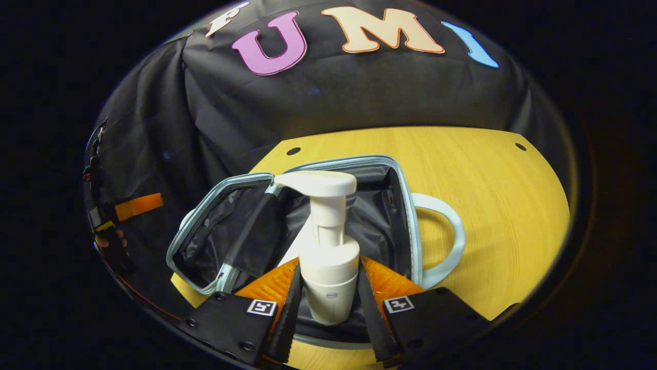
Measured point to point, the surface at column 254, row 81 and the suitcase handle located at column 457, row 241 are 83.4 cm apart.
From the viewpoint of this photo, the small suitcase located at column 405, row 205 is 21.7 cm away.
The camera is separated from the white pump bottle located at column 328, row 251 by 10.1 cm.
